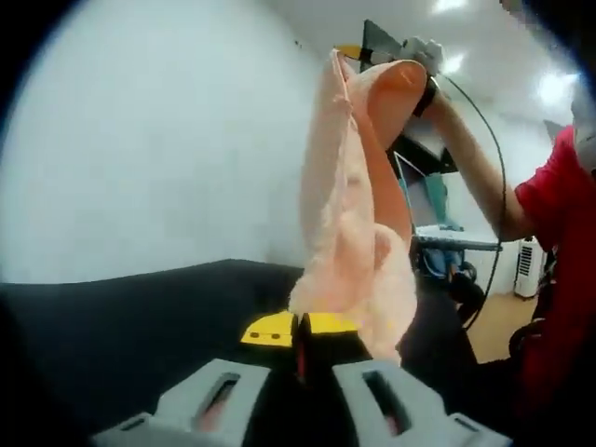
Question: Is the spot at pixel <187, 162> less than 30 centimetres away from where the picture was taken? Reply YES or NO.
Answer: NO

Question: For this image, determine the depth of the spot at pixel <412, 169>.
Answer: Approximately 60.4 centimetres.

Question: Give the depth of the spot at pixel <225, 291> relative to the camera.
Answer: 35.9 centimetres.

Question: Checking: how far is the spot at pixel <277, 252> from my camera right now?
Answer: The spot at pixel <277, 252> sits about 99.4 centimetres away.

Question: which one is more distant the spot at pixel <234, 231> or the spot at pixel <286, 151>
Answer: That would be the spot at pixel <286, 151>.

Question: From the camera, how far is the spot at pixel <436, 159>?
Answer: It's about 66.8 centimetres away.

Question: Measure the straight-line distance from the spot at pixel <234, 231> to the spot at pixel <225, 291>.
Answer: Estimated: 42.2 centimetres.

